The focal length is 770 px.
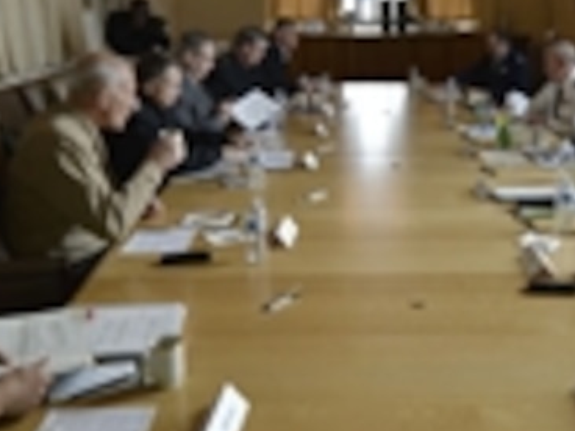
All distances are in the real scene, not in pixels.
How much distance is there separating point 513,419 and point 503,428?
4 cm

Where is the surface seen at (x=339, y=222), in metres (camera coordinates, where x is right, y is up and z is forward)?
(0.19, -0.02, 2.68)

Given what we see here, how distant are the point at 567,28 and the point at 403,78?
230 centimetres

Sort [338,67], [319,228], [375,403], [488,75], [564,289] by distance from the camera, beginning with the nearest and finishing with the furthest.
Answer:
1. [375,403]
2. [564,289]
3. [319,228]
4. [488,75]
5. [338,67]

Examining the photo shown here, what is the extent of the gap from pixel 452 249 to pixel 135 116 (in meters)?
1.94

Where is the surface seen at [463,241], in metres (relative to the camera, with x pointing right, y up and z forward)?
(0.56, -0.08, 2.41)

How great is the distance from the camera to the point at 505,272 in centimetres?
212

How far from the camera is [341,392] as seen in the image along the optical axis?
60.8 inches

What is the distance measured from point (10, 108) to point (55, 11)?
217cm

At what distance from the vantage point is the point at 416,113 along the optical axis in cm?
519

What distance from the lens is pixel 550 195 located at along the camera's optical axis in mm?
2757

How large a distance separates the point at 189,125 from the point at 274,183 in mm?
1276

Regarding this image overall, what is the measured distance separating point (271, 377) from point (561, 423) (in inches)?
22.7

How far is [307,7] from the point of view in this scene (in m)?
13.4

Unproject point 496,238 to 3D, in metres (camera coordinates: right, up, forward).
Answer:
(0.67, -0.07, 2.42)

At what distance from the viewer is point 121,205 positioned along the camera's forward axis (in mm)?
2821

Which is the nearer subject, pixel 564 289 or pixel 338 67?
pixel 564 289

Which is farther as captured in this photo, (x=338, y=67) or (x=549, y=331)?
(x=338, y=67)

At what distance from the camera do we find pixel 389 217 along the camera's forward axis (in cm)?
271

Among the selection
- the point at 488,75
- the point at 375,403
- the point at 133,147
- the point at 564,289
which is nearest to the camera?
the point at 375,403

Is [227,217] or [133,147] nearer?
[227,217]

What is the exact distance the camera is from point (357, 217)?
8.96ft

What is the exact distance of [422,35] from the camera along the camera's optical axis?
10.3 meters
